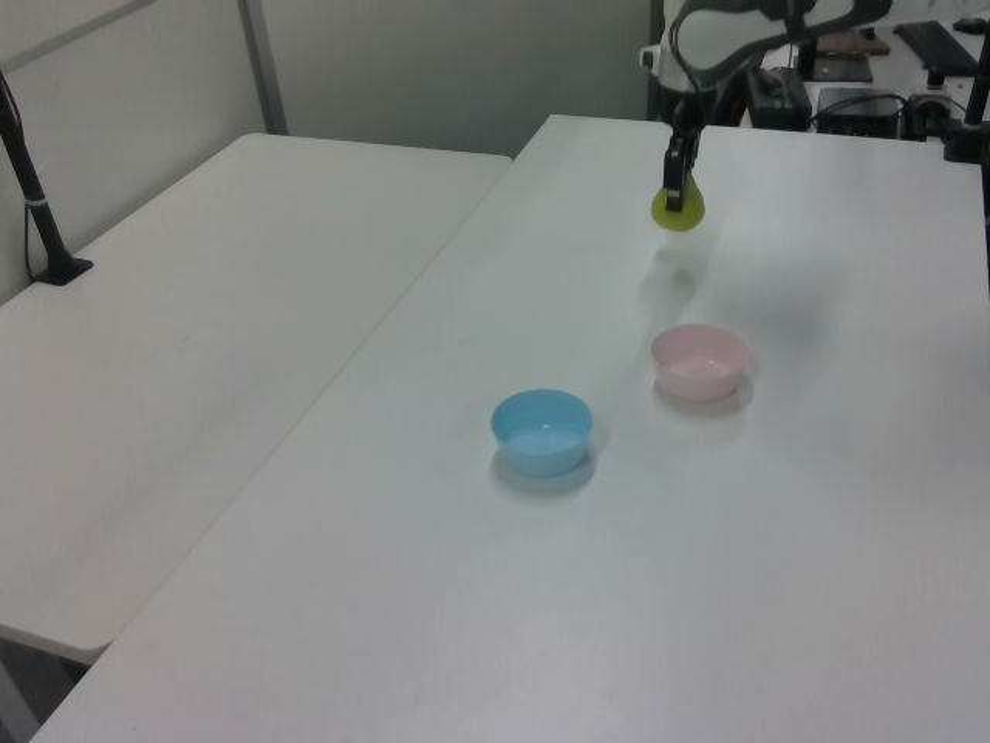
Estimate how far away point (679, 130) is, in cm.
129.6
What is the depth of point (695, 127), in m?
1.29
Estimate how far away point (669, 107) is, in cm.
128.8
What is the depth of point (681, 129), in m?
1.29
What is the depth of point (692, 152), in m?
1.32
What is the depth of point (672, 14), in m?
1.21
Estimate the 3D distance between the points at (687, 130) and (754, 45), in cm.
22.9
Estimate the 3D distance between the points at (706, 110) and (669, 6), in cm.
14.8
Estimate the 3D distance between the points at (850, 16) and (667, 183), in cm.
37.2
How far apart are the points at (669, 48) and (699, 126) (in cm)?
11.5
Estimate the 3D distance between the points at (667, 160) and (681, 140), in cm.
3.7
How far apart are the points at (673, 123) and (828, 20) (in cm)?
30.7
